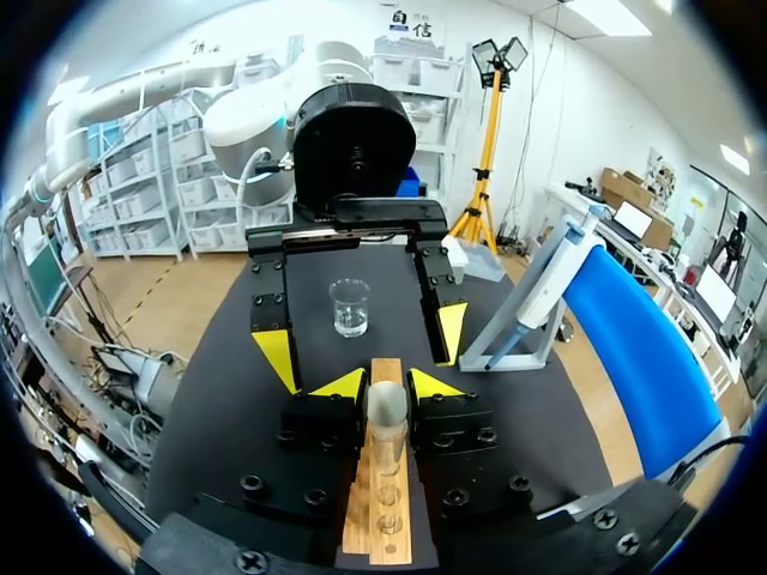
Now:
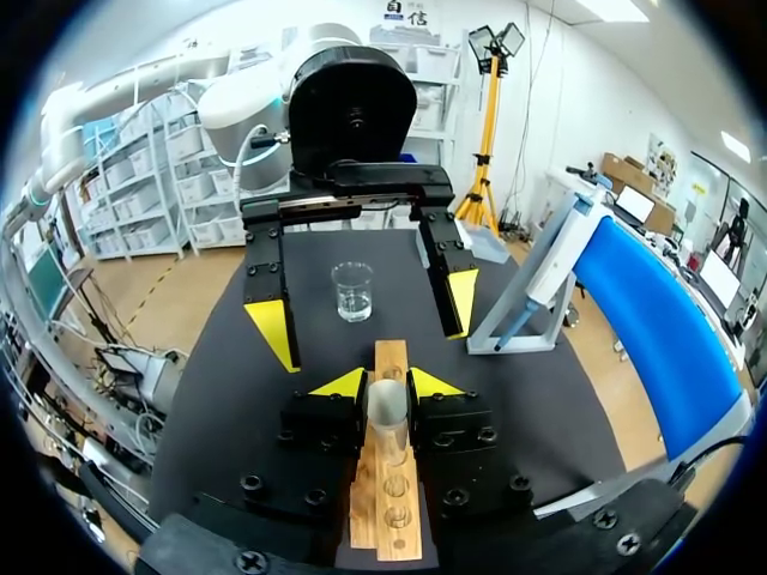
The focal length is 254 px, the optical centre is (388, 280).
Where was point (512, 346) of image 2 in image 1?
[503, 365]
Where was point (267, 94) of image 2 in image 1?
[272, 114]
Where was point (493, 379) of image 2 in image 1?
[486, 393]
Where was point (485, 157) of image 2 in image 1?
[485, 171]
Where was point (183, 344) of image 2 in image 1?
[180, 347]
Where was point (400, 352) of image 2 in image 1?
[396, 369]
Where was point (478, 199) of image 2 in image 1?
[477, 213]
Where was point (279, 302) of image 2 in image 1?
[284, 331]
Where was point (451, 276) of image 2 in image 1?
[441, 309]
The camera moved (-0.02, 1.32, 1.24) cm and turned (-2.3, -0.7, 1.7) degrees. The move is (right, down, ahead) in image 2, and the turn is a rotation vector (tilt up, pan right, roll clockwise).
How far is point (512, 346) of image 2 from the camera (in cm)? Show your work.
Match in image 1: (503, 365)
Lens distortion: too large to triangulate
Estimated depth ≈ 36.7 cm
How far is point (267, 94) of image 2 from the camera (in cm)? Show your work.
Match in image 1: (272, 114)
Lens distortion: too large to triangulate
Estimated depth ≈ 19.1 cm
